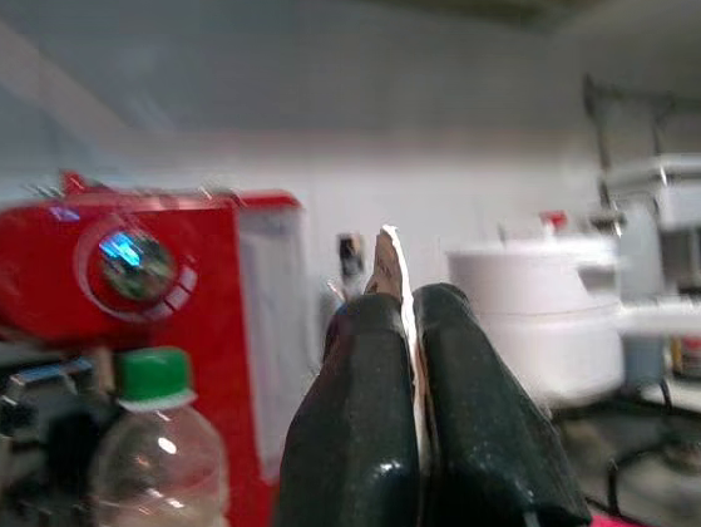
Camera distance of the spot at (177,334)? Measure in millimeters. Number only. 366
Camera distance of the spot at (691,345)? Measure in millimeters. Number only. 666
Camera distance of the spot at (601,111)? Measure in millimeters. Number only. 947
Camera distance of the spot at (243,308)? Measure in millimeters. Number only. 389
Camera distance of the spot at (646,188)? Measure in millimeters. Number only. 866
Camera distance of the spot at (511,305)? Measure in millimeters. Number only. 513
